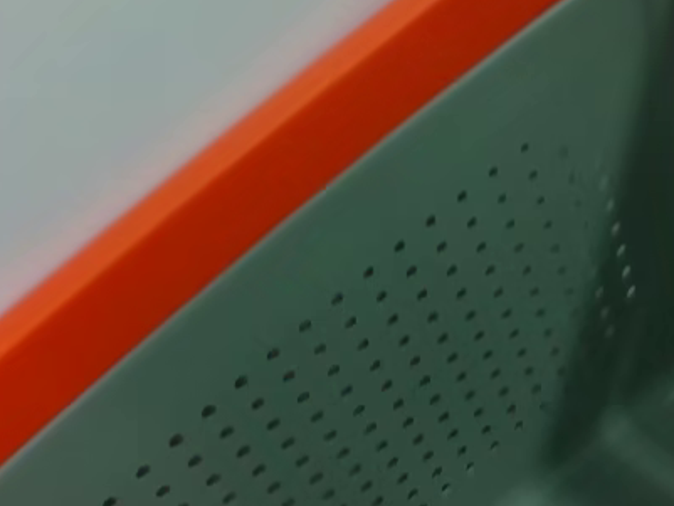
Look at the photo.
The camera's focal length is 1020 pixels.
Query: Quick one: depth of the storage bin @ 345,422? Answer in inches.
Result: 10.6 in
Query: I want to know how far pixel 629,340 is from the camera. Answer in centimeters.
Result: 33.2 cm
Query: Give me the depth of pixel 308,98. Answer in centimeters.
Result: 21.5 cm
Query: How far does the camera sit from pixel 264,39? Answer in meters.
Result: 0.210 m
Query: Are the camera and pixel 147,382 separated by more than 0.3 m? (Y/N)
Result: N
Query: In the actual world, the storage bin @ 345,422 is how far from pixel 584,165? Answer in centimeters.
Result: 9.3 cm
